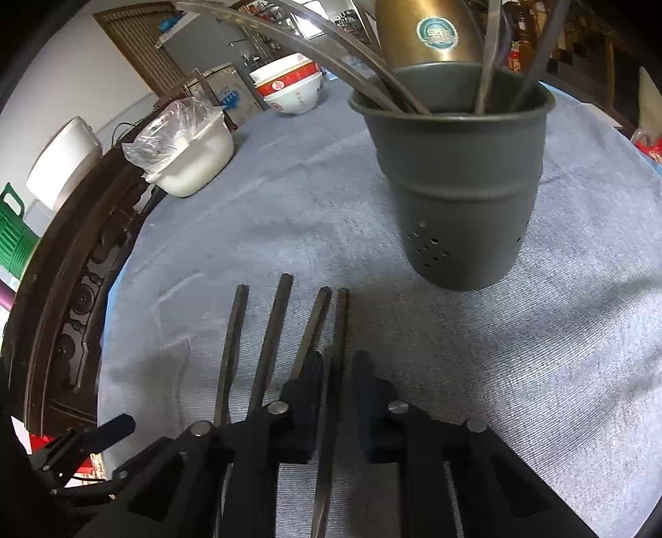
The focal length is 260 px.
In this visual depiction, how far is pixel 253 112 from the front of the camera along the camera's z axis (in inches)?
70.63

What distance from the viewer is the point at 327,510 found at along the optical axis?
0.311 feet

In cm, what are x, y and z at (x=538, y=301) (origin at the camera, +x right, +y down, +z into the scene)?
(11.2, 0.5, 10.7)

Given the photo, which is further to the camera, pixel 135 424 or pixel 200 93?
pixel 200 93

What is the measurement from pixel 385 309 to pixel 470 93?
0.418 feet

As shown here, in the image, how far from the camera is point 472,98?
84 mm

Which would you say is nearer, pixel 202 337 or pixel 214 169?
pixel 202 337

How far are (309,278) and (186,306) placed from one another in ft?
0.450

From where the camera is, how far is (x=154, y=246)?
33.8 centimetres

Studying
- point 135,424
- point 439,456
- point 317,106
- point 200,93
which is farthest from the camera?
point 200,93

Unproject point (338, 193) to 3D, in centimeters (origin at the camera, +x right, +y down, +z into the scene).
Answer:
(0.2, -8.4, 20.7)

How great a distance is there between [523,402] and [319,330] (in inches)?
4.71

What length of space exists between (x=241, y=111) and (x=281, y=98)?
1863 mm

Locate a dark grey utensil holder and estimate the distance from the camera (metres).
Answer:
(459, 186), 0.070 metres

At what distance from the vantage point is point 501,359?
0.102m

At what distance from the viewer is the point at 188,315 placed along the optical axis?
209 millimetres

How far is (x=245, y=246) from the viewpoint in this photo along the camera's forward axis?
22.2 cm

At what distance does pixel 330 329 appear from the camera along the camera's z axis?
5.79 inches
